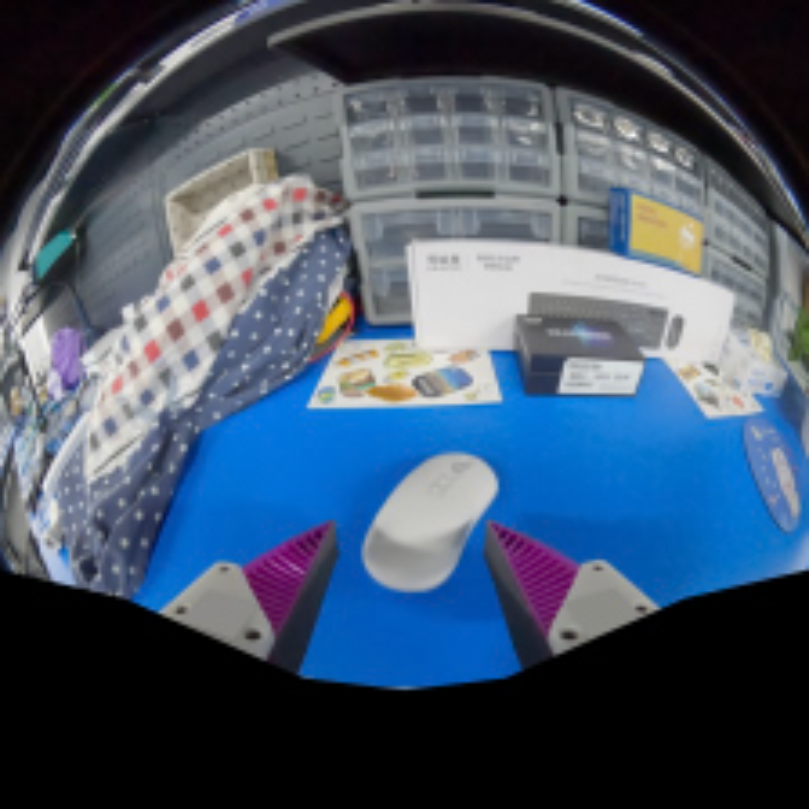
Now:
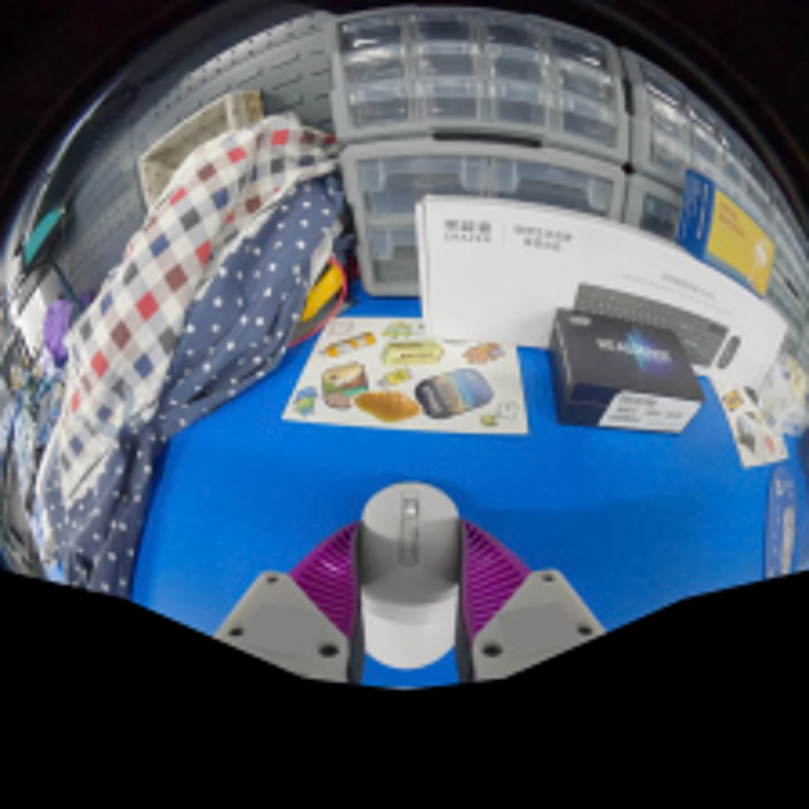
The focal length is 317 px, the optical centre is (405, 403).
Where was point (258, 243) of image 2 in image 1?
[288, 276]
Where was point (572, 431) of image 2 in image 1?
[538, 401]
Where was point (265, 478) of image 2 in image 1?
[295, 446]
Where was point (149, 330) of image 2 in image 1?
[200, 331]
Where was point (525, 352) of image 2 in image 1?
[495, 353]
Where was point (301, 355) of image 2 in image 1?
[320, 366]
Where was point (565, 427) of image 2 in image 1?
[532, 398]
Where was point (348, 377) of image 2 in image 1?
[359, 377]
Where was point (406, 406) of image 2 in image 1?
[406, 391]
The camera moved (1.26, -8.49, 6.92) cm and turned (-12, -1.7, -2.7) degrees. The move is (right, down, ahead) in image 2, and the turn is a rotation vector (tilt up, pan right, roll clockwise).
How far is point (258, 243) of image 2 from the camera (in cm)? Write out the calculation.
Match in image 1: (288, 276)
Lens distortion: too large to triangulate
Depth by eye ≈ 24.3 cm
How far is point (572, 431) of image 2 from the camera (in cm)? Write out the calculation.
Match in image 1: (538, 401)
Lens distortion: too large to triangulate
Depth by eye ≈ 23.3 cm
